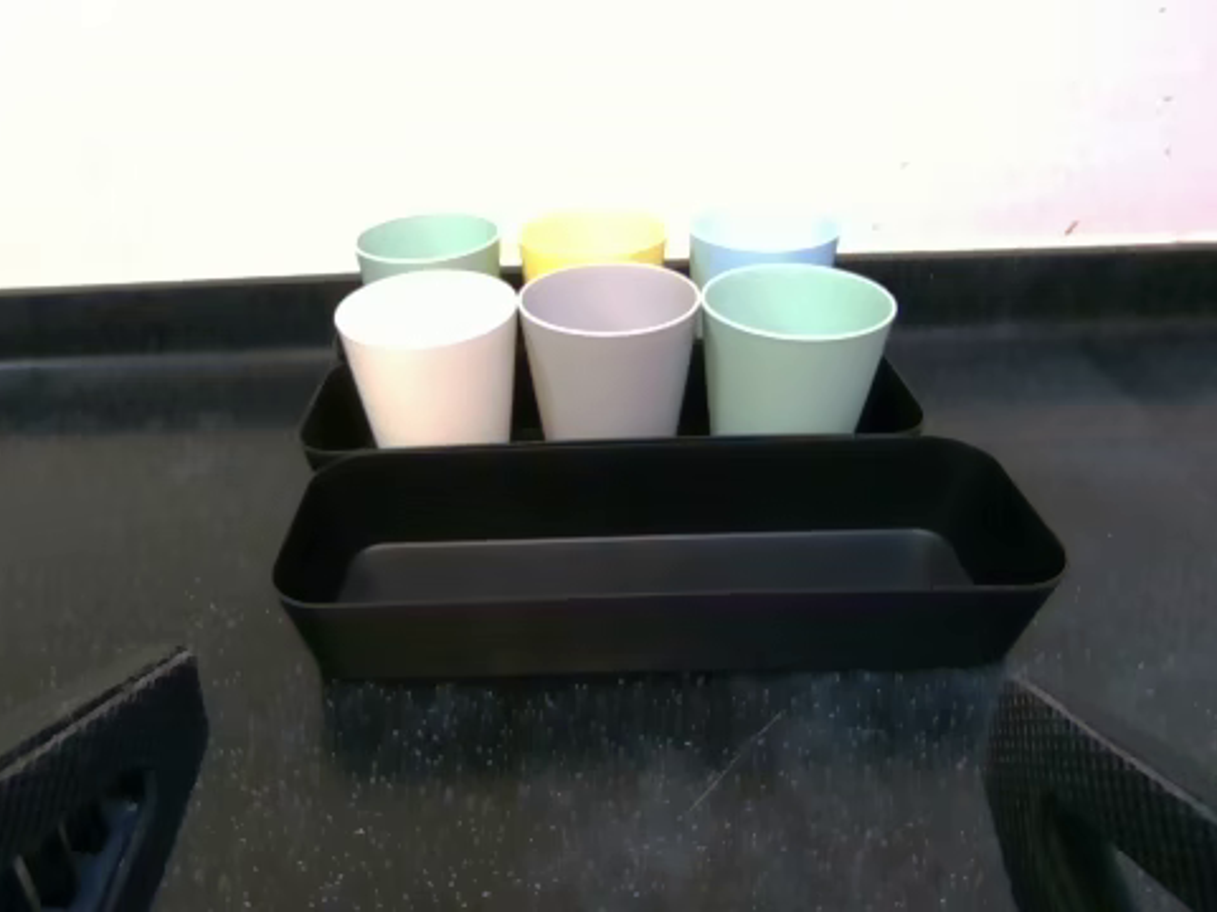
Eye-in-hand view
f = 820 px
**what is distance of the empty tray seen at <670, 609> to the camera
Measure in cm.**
About 27.6 cm

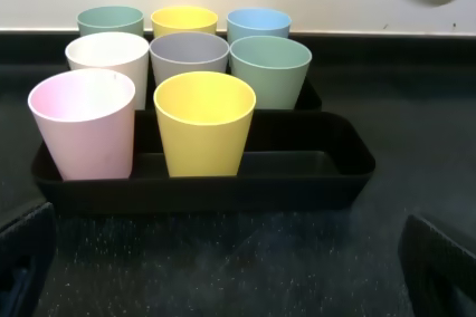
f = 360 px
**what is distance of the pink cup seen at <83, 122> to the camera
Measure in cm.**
About 24.2 cm

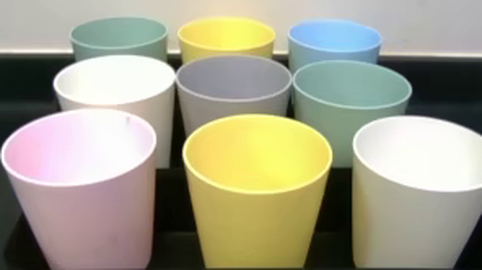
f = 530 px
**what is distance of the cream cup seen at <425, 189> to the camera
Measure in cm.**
About 25.6 cm

